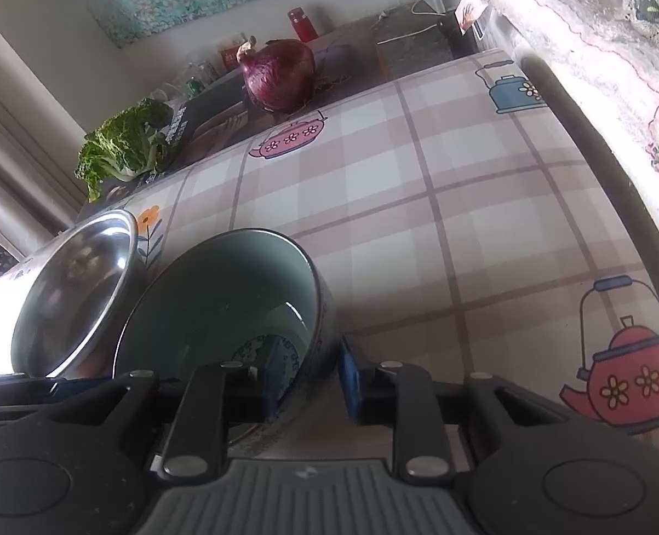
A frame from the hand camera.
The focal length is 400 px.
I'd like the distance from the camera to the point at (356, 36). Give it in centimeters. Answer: ~53.8 centimeters.
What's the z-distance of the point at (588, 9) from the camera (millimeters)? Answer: ~189 millimeters.
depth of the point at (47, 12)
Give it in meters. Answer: ~1.213 meters.
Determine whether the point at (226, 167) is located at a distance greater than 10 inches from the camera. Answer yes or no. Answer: Yes.
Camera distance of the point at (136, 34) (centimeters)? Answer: ~159.4 centimeters.
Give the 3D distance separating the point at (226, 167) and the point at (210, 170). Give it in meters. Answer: ~0.022 meters.
